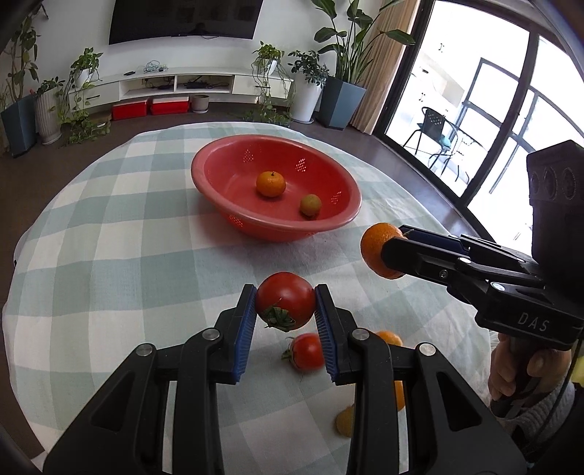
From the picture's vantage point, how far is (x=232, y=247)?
0.22 metres

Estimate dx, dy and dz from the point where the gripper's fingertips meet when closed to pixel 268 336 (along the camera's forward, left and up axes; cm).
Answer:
(4.0, 1.3, -4.9)

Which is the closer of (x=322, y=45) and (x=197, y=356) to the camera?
(x=197, y=356)

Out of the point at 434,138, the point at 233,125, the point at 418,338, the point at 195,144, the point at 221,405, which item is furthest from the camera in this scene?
the point at 434,138

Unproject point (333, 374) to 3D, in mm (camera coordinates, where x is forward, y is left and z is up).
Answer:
(66, -17, -49)

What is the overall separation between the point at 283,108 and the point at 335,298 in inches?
85.15

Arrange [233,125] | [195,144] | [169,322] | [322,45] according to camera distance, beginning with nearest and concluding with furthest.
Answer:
[169,322]
[195,144]
[233,125]
[322,45]

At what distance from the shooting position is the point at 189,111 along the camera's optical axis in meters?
1.70

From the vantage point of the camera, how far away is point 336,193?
0.28m

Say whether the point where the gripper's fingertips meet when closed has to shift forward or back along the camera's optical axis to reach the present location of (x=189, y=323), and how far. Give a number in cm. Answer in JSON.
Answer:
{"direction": "forward", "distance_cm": 2.9}

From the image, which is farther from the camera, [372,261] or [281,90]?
[281,90]

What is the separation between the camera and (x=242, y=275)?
205 millimetres

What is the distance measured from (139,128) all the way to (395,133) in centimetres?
277.9

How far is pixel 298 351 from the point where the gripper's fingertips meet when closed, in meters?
0.05

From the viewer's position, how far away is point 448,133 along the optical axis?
1942 millimetres

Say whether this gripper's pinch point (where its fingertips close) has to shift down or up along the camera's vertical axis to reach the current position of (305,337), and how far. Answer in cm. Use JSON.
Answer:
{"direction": "down", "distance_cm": 4.1}

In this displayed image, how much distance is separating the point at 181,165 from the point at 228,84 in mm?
1866

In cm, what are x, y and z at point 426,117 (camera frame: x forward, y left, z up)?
(196.2, -163.1, 133.8)

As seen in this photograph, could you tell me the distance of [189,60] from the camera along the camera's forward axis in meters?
1.46

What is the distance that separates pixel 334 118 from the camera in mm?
2067

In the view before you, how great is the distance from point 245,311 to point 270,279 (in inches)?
0.91

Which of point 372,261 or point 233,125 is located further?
point 233,125

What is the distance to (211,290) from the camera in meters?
0.19

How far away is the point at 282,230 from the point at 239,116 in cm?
197.8

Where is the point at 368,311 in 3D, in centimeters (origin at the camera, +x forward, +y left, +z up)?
(20.8, -8.5, -7.9)

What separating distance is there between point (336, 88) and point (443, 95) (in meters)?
2.10

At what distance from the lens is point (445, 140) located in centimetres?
196.1
